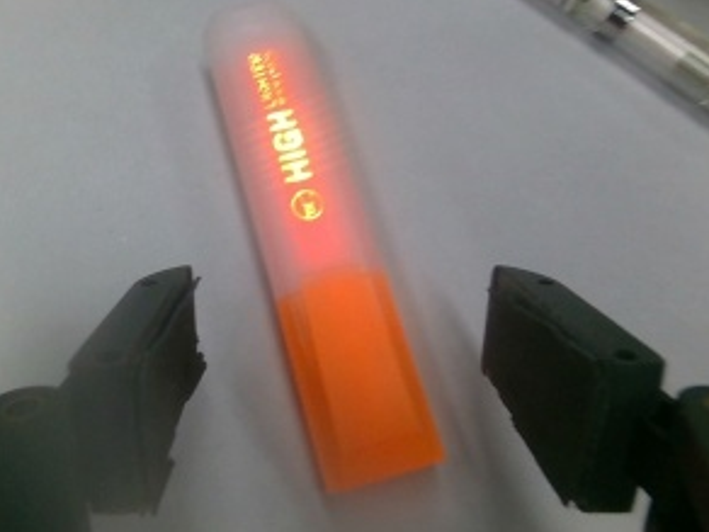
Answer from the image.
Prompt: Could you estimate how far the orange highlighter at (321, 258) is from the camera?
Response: Along the camera's viewing axis, the orange highlighter at (321, 258) is 11.1 cm out.

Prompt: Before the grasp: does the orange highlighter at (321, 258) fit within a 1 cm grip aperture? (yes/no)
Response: no

